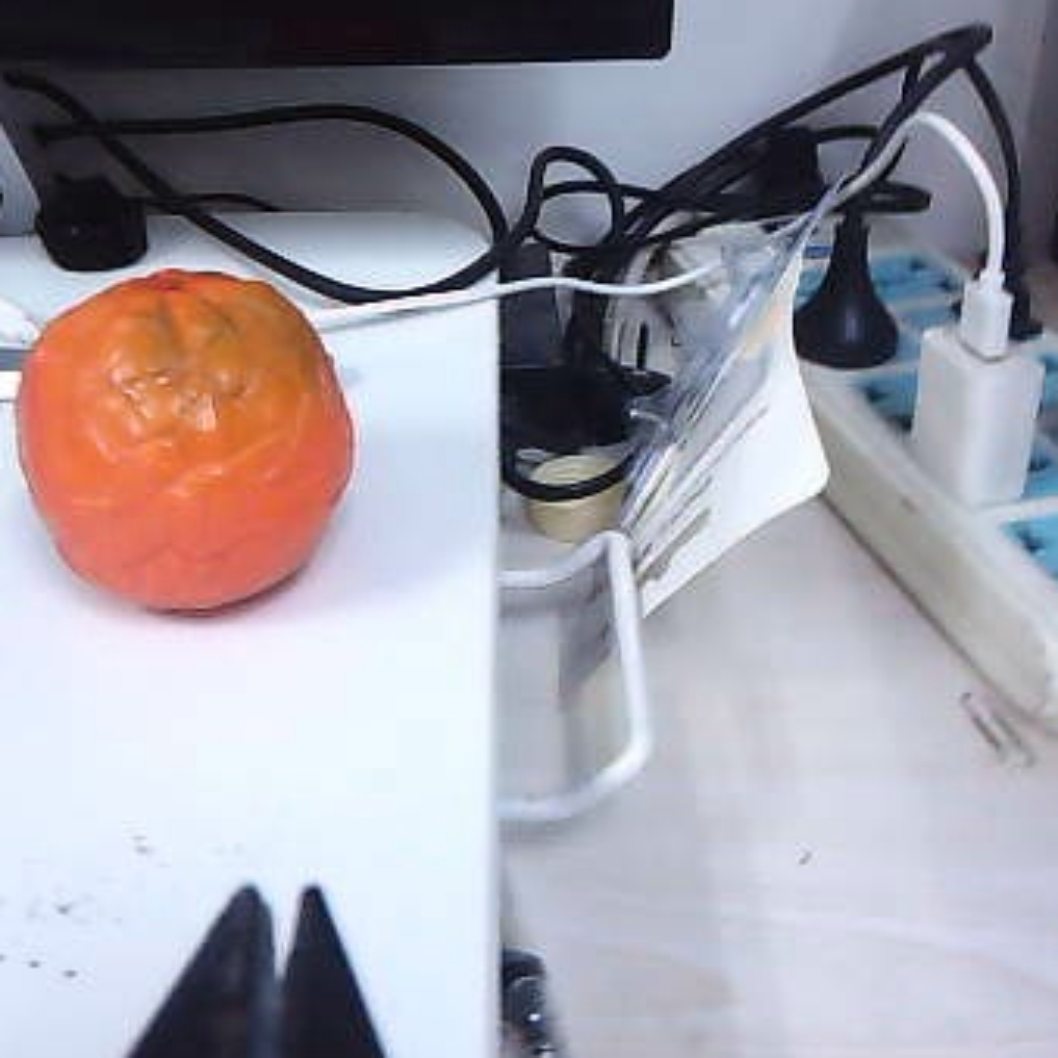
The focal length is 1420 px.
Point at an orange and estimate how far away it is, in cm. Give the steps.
Location: (182, 438)
Opposite edges: (110, 285), (265, 595)
Size in the image = sqrt((265 - 110)^2 + (595 - 285)^2) = 347 px
Physical size: about 7.7 cm
Depth = focal length * physical size / size in the image = 1420 * 7.7 / 347 = 31.5 cm
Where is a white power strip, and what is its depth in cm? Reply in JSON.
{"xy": [1053, 525], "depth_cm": 38.0}
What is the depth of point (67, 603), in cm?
32.7
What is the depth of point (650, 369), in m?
0.509
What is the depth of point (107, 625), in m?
0.319
